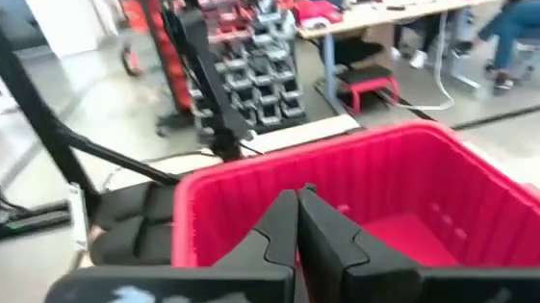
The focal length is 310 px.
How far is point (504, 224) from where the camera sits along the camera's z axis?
394 millimetres

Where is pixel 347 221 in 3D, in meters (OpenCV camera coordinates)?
(0.019, 0.018, 0.078)

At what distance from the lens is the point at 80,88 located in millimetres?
3985

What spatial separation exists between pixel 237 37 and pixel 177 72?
0.64 metres

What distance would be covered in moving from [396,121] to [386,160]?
2.01 m

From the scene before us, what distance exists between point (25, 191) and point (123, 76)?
225.8cm

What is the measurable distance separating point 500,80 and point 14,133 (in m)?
4.59

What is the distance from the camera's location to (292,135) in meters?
0.90

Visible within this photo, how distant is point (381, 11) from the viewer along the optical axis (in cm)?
230.1

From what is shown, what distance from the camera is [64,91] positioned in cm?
392.4

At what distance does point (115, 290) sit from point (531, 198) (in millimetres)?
454

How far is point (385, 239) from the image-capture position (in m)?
0.55

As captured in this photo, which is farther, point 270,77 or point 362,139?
point 270,77

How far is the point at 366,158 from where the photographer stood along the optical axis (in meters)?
0.52

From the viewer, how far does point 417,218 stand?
0.56m

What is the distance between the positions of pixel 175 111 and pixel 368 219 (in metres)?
2.40

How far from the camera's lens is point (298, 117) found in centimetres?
244.4

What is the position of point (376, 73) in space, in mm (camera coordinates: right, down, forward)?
(865, -632, 2513)

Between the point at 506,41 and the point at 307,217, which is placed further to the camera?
the point at 506,41

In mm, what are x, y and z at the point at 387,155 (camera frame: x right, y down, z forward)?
(197, 6, 524)

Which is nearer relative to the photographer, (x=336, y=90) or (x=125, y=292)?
(x=125, y=292)

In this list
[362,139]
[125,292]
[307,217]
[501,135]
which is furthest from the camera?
[501,135]

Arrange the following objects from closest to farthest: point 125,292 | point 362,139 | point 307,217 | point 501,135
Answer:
1. point 125,292
2. point 307,217
3. point 362,139
4. point 501,135
